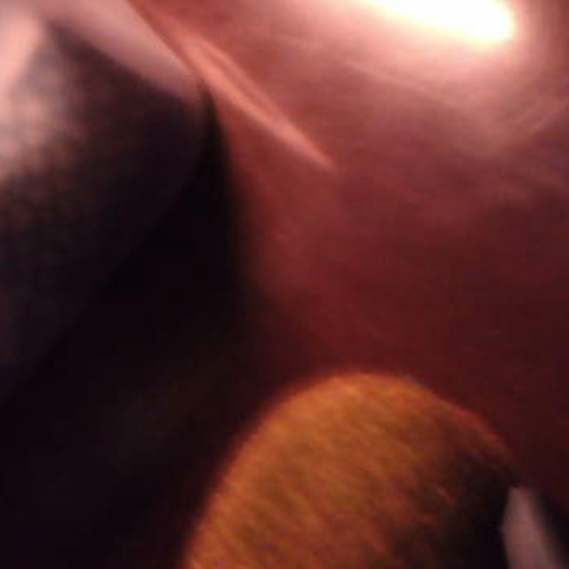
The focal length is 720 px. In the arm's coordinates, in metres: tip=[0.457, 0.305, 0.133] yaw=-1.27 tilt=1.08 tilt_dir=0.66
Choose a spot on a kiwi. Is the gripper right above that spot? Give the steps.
Kiwi: at (345, 486)
Going straight down, the gripper lands at: (331, 503)
Gap right in the image ≈ 0.002 m
Gap up in the image ≈ 0.003 m
Image right, in the arm's axes = (cos(yaw), sin(yaw)) = (cos(-1.27), sin(-1.27)) = (0.296, -0.955)
Image up, in the arm's axes = (-sin(yaw), cos(yaw)) = (0.955, 0.296)
Move = gap right * image right + gap up * image up = 0.002 * (0.296, -0.955) + 0.003 * (0.955, 0.296) = (0.003, -0.001) m
Target = tip + move = (0.457, 0.305) + (0.003, -0.001) = (0.460, 0.304) m
Length of the move = sqrt(0.003^2 + (-0.001)^2) = 0.003 m
Lined up (within 0.02 m)? 0.003 < 0.02, so yes
